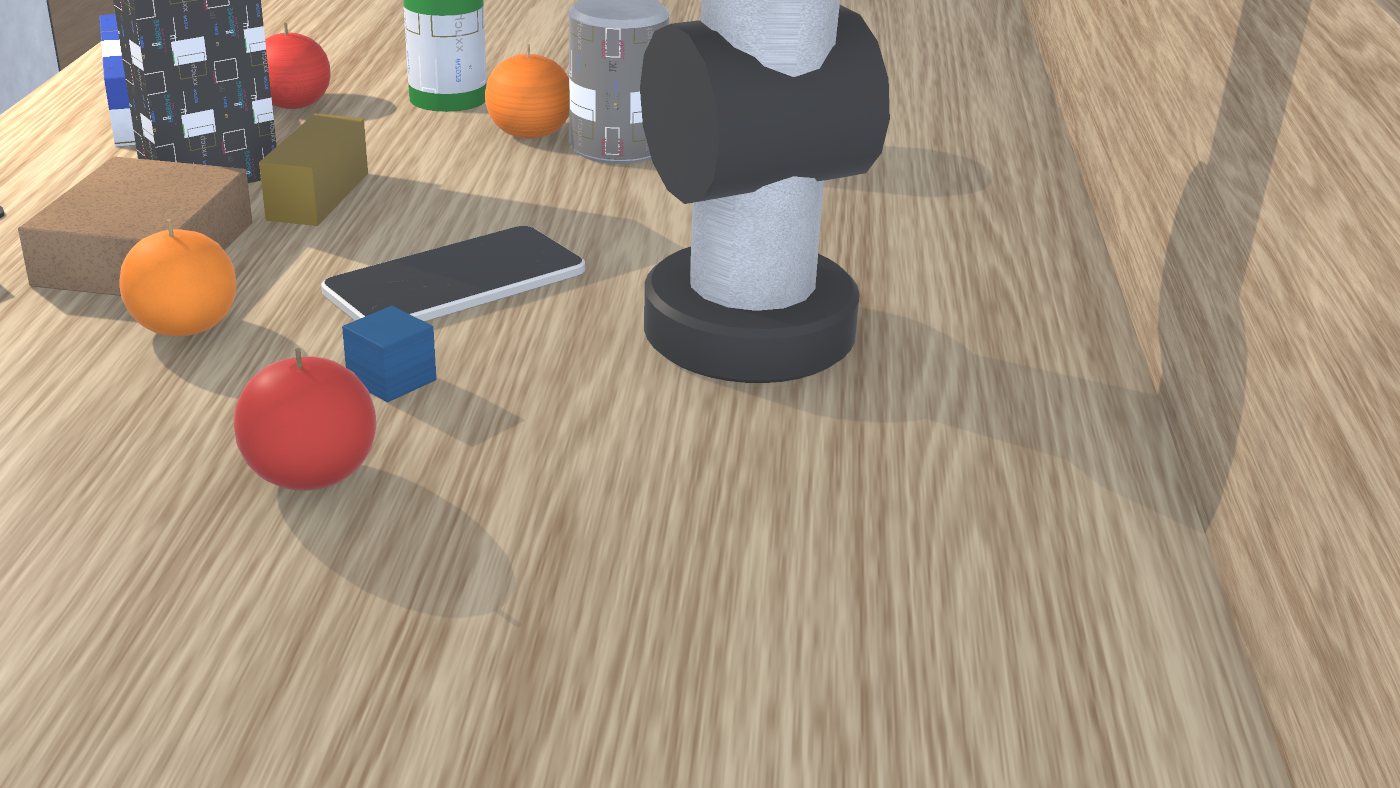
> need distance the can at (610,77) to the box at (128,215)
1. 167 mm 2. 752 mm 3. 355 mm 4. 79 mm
3
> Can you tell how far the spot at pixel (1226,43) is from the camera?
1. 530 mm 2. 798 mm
2
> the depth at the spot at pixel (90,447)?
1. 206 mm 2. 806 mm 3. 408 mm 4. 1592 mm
2
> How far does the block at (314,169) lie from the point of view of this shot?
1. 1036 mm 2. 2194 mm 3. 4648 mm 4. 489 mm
1
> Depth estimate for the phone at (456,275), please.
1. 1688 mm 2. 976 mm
2
